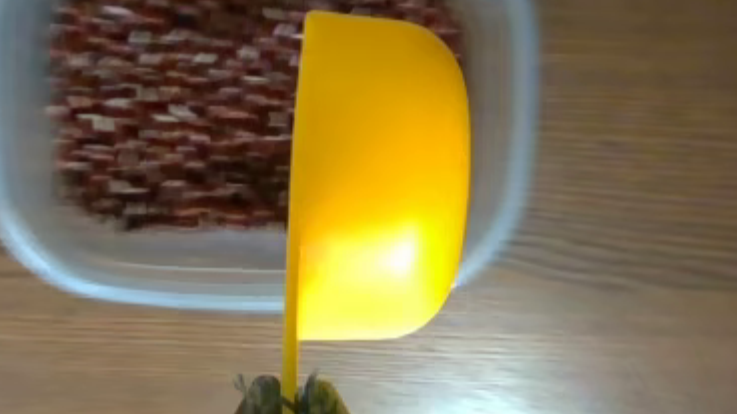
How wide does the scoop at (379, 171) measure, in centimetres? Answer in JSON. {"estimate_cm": 3}
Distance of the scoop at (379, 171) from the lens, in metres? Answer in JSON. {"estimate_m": 0.10}
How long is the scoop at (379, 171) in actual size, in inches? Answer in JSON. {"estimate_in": 2}
